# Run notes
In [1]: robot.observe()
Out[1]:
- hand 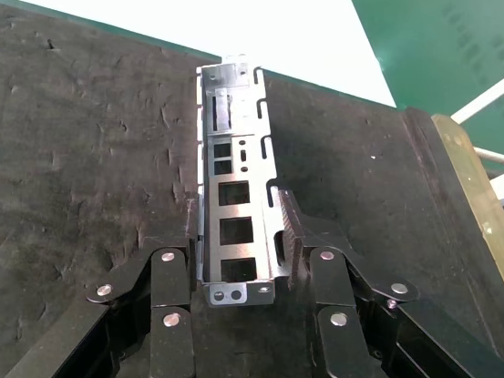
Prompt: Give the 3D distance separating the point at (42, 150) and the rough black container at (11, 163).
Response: About 0.5 in, straight-line.

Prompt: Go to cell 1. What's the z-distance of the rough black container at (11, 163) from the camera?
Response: Looks like 5.8 in.

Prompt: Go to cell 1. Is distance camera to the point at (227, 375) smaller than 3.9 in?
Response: No.

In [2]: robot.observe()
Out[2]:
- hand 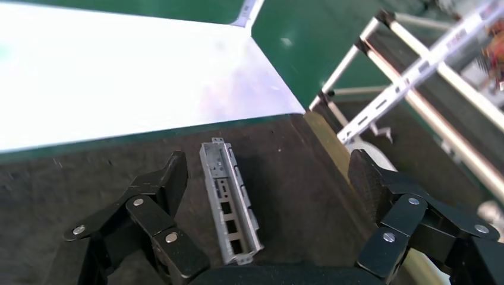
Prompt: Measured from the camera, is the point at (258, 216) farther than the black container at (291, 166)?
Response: No.

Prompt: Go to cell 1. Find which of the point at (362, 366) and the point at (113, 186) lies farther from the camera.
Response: I'd go with the point at (113, 186).

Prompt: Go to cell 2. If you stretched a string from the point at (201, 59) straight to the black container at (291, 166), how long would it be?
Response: Straight line: 13.1 in.

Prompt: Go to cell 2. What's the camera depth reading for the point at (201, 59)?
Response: The point at (201, 59) sits about 21.3 in away.

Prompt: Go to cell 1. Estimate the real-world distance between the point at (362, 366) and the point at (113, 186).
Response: ~4.8 in

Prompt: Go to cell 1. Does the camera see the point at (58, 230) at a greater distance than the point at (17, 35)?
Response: No.

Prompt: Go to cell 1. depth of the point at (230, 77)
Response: 8.1 in, roughly.

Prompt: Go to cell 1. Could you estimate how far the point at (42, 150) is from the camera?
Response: That's 6.1 in.

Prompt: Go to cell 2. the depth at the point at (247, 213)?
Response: About 9.8 in from the camera.

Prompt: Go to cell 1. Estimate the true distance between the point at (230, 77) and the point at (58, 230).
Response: I get 4.5 in.

